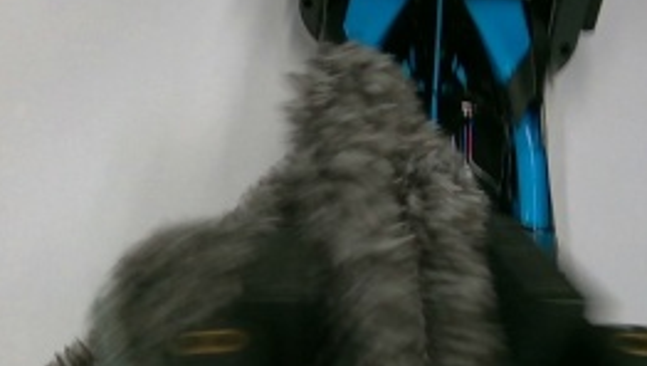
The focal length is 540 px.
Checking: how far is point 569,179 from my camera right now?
approximately 16 cm

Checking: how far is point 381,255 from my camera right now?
approximately 9 cm

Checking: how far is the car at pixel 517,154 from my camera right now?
approximately 13 cm

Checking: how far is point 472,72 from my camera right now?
approximately 15 cm

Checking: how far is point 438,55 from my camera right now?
approximately 15 cm

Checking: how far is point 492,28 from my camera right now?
approximately 15 cm

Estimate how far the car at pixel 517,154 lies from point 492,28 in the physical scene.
approximately 4 cm

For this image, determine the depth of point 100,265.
approximately 15 cm

